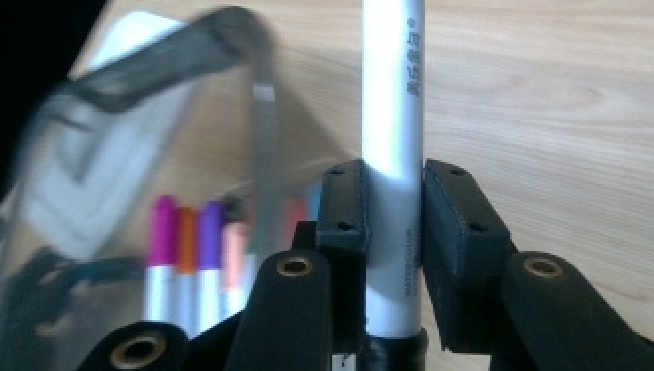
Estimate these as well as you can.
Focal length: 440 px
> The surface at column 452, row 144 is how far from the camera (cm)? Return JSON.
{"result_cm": 26}
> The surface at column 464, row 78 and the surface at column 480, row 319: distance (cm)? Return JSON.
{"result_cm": 22}
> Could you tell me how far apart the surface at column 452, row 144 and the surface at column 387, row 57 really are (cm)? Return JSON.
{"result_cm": 17}
